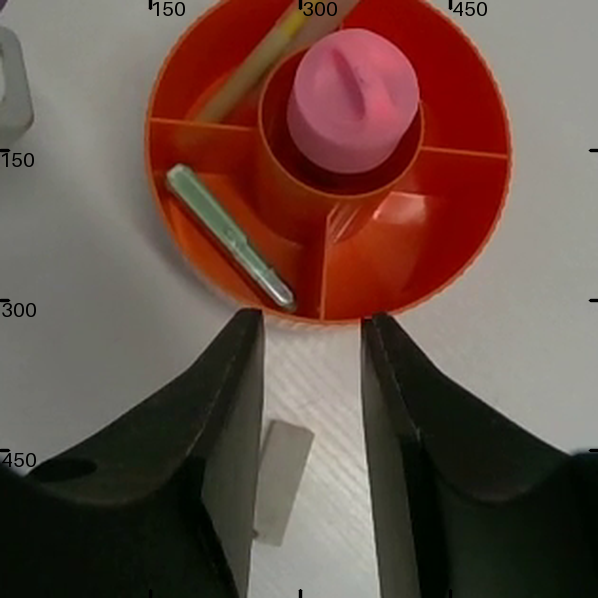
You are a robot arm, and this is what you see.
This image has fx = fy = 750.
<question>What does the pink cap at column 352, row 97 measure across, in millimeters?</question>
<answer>41 mm</answer>
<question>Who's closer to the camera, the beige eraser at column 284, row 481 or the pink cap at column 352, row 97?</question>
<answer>The pink cap sits closer.</answer>
